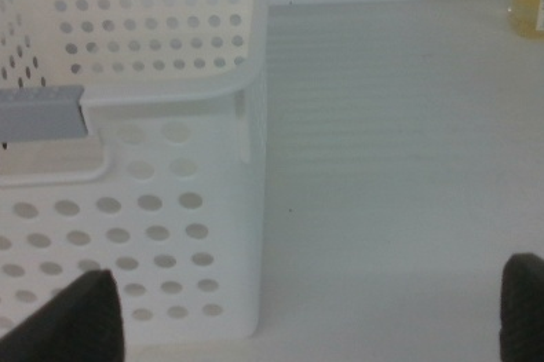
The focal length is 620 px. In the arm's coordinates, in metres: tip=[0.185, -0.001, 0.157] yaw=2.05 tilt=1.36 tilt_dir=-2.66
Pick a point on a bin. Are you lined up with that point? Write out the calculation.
Bin: at (174, 175)
Spot straight below the gripper: below the image
Gap right in the image ≈ -0.049 m
Gap up in the image ≈ 0.097 m
Image right, in the arm's axes = (cos(yaw), sin(yaw)) = (cos(2.05), sin(2.05)) = (-0.461, 0.887)
Image up, in the arm's axes = (-sin(yaw), cos(yaw)) = (-0.887, -0.461)
Move = gap right × image right + gap up × image up = -0.049 × (-0.461, 0.887) + 0.097 × (-0.887, -0.461) = (-0.063, -0.088) m
Goal = tip + move = (0.185, -0.001) + (-0.063, -0.088) = (0.122, -0.089) m
Length of the move = √((-0.063)² + (-0.088)²) = 0.108 m
Lined up (within 0.02 m)? 0.108 ≥ 0.02, so no
